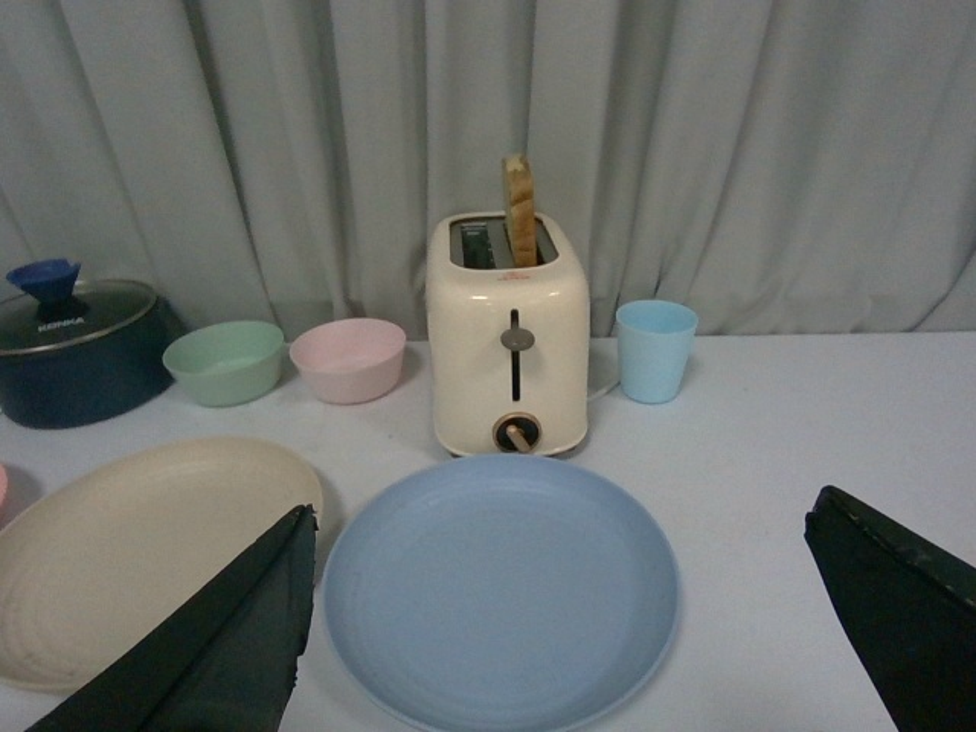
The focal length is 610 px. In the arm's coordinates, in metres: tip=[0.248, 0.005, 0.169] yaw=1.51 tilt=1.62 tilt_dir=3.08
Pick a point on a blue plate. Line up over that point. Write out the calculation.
Blue plate: at (500, 587)
Where the gripper would land: below the picture
Error right in the picture ~ -0.008 m
Error up in the picture ~ 0.218 m
Picture right, in the arm's axes = (cos(yaw), sin(yaw)) = (cos(1.51), sin(1.51)) = (0.061, 0.998)
Picture up, in the arm's axes = (-sin(yaw), cos(yaw)) = (-0.998, 0.061)
Move = error right * picture right + error up * picture up = -0.008 * (0.061, 0.998) + 0.218 * (-0.998, 0.061) = (-0.218, 0.005) m
Goal = tip + move = (0.248, 0.005) + (-0.218, 0.005) = (0.030, 0.010) m
Distance to move = sqrt((-0.218)**2 + 0.005**2) = 0.218 m
Lined up before moving (within 0.02 m)? 0.218 >= 0.02, so no
